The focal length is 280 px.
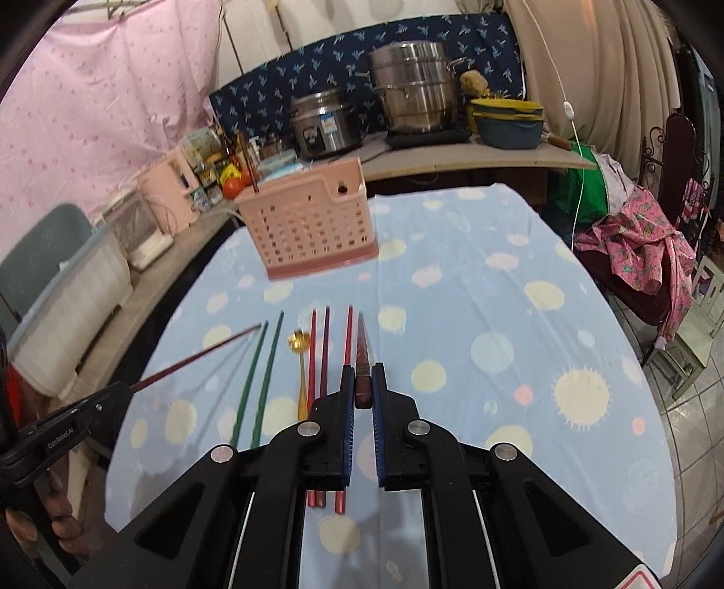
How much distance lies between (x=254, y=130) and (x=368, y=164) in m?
0.824

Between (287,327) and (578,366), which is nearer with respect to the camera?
(578,366)

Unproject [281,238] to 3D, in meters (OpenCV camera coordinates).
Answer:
(-0.123, -0.098, 0.398)

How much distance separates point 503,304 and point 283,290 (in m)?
0.308

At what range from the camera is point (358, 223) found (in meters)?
0.399

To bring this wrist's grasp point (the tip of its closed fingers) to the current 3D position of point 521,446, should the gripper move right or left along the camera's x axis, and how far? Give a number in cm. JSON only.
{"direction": "right", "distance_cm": 13.2}

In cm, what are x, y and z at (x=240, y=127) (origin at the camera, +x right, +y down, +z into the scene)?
(-62.6, -89.8, 112.1)

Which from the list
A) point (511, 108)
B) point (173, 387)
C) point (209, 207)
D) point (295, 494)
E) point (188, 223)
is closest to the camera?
point (295, 494)

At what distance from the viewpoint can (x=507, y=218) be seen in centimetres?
43.5

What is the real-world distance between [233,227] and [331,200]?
0.513 m

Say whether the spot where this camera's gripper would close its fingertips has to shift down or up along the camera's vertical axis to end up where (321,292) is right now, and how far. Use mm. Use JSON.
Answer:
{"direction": "up", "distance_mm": 53}

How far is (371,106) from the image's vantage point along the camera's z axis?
102.4 centimetres

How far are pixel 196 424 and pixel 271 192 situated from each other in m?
0.314

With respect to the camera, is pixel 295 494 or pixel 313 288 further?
pixel 313 288

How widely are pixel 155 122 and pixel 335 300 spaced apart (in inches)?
45.93

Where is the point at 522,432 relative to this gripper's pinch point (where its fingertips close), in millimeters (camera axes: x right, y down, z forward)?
(136, 74, 67)

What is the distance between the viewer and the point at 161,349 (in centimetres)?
38.9

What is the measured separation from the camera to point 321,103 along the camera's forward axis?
0.805 metres

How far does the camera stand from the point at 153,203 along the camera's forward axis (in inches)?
24.93

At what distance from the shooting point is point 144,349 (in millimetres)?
438

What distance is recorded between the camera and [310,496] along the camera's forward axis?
0.195 metres

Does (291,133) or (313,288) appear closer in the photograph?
(313,288)

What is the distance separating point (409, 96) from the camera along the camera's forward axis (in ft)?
2.229

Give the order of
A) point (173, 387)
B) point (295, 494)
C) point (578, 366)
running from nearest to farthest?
point (295, 494) < point (578, 366) < point (173, 387)

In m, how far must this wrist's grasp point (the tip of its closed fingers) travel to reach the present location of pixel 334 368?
0.172

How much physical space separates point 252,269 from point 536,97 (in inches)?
47.58

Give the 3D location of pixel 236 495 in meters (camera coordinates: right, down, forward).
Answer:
(-0.031, 0.047, 0.052)
